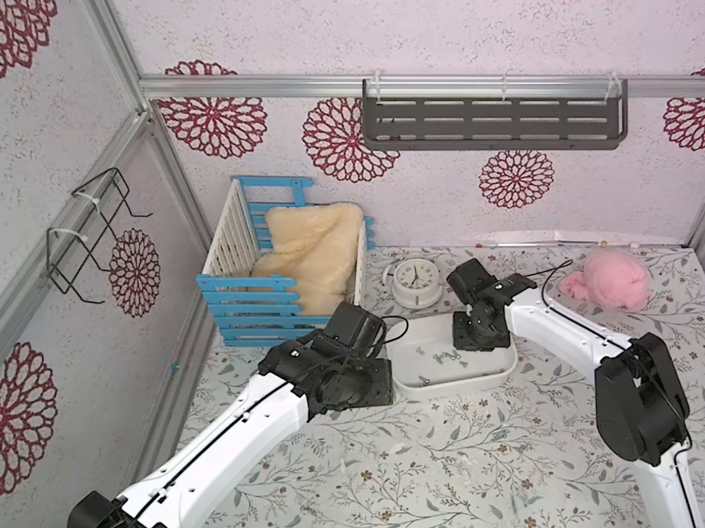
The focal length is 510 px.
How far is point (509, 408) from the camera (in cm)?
97.0
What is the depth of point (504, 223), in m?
1.252
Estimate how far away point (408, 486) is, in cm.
87.8
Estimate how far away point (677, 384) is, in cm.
59.3
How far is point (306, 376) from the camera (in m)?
0.544
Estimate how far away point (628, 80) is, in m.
0.921
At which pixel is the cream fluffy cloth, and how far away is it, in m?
(316, 246), 1.111 m
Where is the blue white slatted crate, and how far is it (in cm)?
(251, 312), 112.2 cm
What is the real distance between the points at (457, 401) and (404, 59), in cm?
64.7
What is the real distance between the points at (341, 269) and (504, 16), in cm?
56.5
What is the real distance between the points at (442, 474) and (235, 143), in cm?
77.8
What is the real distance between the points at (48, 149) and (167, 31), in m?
0.304
